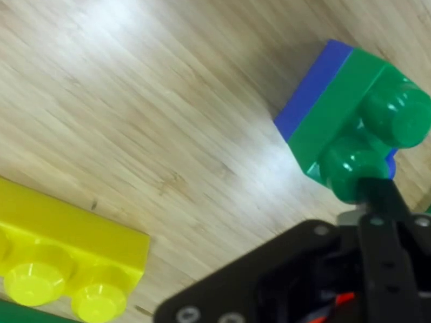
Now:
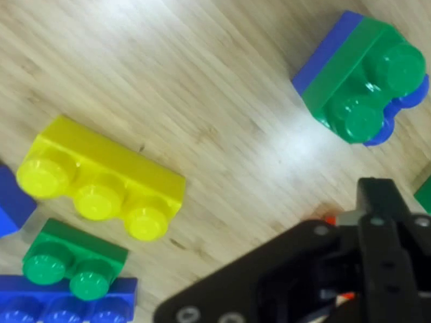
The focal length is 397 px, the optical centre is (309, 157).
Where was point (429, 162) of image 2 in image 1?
[424, 195]
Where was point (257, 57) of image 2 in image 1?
[226, 92]
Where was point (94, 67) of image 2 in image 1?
[28, 115]
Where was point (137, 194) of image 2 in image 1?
[87, 265]
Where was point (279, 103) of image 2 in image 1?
[253, 141]
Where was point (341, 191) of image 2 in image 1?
hidden
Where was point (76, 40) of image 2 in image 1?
[3, 84]
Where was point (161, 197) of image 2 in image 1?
[118, 266]
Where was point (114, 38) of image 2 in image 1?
[51, 79]
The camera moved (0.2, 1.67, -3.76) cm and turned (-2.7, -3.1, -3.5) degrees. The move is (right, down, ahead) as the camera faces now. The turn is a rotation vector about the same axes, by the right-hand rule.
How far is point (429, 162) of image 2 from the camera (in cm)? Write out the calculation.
Same point in image 1: (424, 195)
Lens distortion: small
With the camera's turn undone = (424, 195) rotated by (2.7, 3.1, 3.5) degrees = (445, 184)
Shift in y = 184 - 162 = 22 px
Pixels from centre = 184 - 157 = 27 px
Depth = (focal length · move down - pixels from centre · move ahead) / shift = (397 · 1.67 - 27 · (-3.76)) / 22 = (662.99 - (-101.52)) / 22 = 764.51 / 22 = 34.8 cm
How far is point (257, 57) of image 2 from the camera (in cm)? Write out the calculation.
Same point in image 1: (226, 92)
Lens distortion: small
With the camera's turn undone = (226, 92) rotated by (2.7, 3.1, 3.5) degrees = (252, 69)
Shift in y = 69 - 57 = 12 px
Pixels from centre = 69 - 157 = -88 px
Depth = (focal length · move down - pixels from centre · move ahead) / shift = (397 · 1.67 - (-88) · (-3.76)) / 12 = (662.99 - 330.88) / 12 = 332.11 / 12 = 27.7 cm
